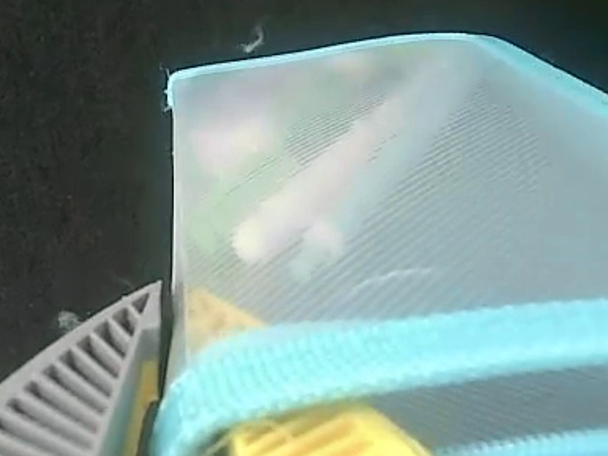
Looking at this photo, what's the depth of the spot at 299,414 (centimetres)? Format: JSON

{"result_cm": 9.7}

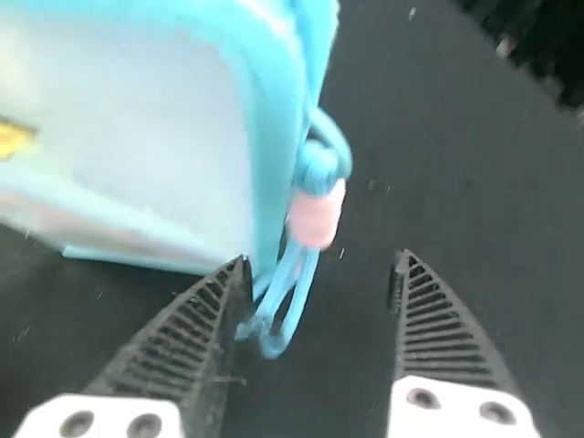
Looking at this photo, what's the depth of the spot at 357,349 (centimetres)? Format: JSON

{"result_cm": 27.0}

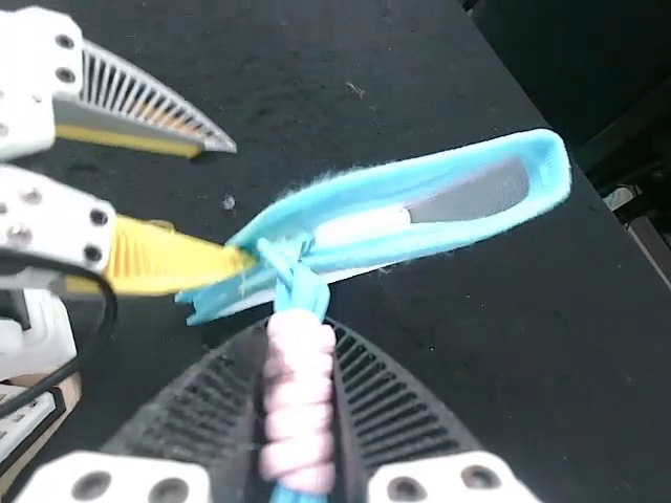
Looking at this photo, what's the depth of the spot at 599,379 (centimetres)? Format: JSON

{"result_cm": 38.7}

